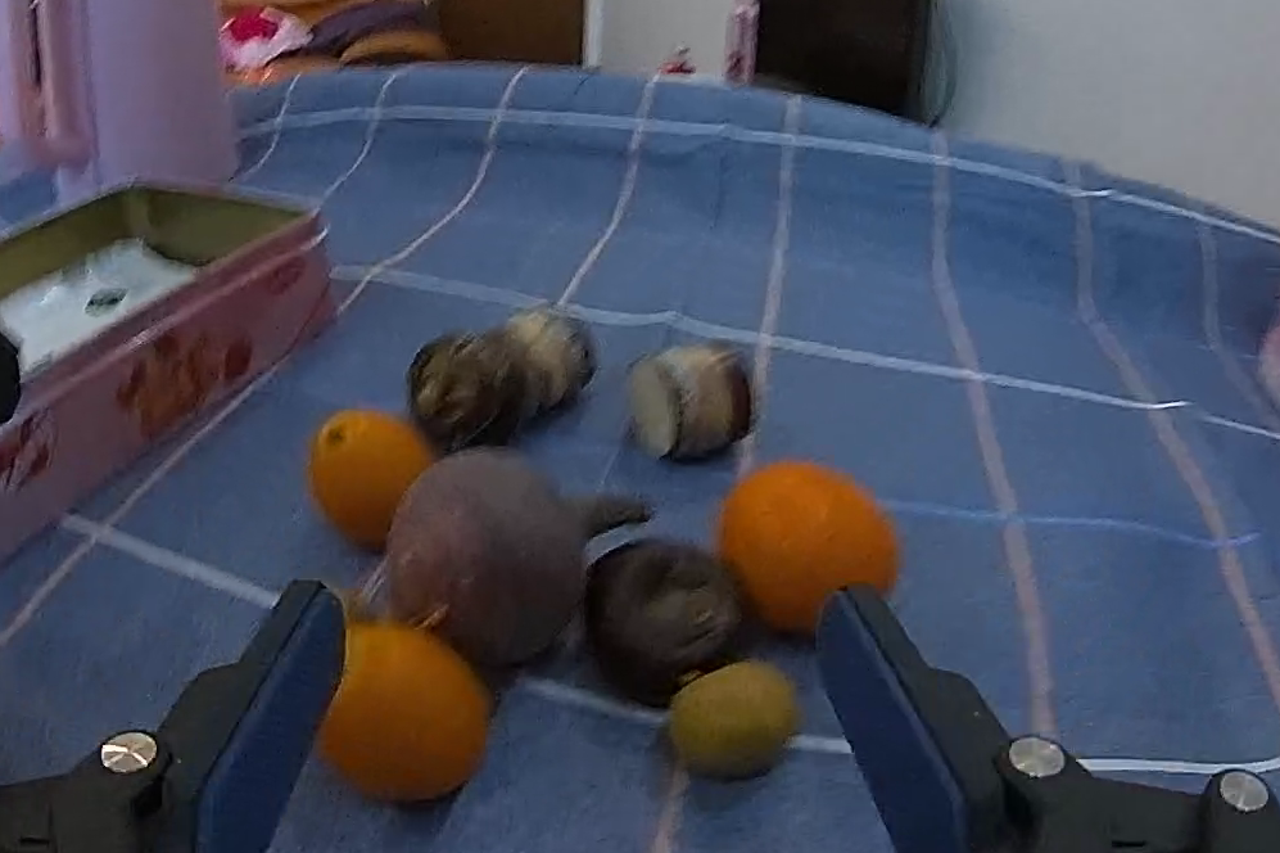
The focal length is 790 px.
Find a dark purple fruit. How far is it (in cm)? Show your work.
Pixel: (664, 609)
Edge pixels: (594, 658), (725, 568)
Size in pixels = √((725 - 594)² + (658 - 568)²) = 159 px
Physical size ≈ 3.6 cm
Distance from the camera = focal length · physical size / size in pixels = 790 · 3.6 / 159 = 17.9 cm
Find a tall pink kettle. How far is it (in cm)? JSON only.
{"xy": [107, 81], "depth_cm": 40.0}
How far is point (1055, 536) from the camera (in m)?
0.21
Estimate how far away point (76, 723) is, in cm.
14.9
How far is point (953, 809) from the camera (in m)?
0.06
